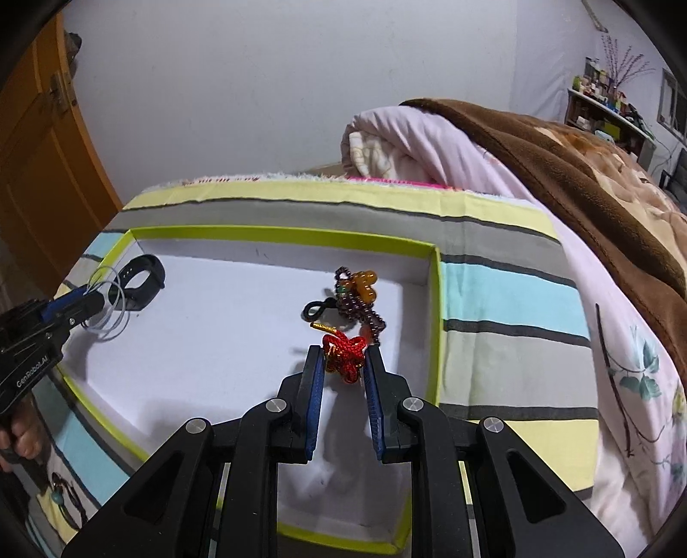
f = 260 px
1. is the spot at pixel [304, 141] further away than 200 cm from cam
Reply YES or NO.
NO.
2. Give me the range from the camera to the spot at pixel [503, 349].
Approx. 12.7 cm.
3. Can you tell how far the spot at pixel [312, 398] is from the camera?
Approx. 7.9 cm.
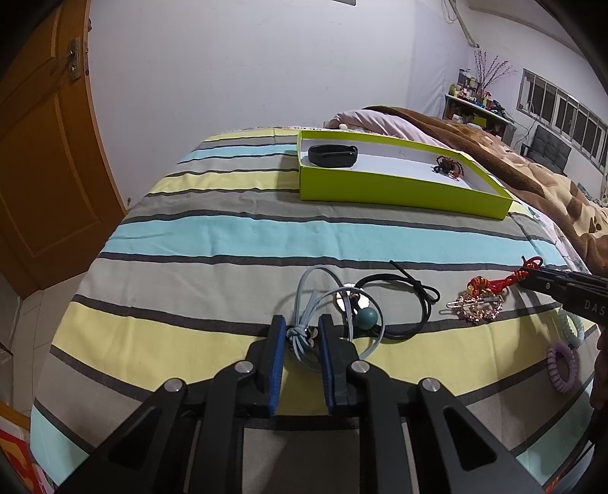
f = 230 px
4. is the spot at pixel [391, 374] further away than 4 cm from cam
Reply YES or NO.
YES.
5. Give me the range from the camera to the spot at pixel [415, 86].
Approx. 135.6 cm.
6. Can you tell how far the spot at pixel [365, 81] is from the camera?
Approx. 117.9 cm.
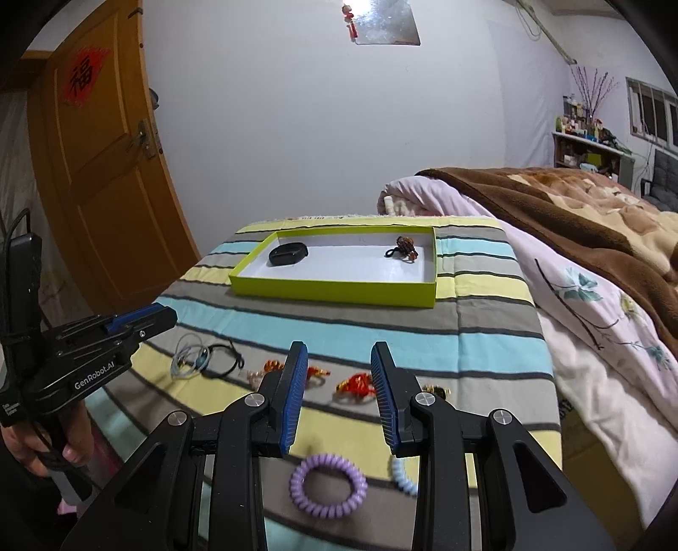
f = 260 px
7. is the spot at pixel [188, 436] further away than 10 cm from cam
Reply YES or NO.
NO.
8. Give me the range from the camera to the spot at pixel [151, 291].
Approx. 114.2 cm.
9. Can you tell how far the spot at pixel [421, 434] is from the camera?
Approx. 6.6 cm.
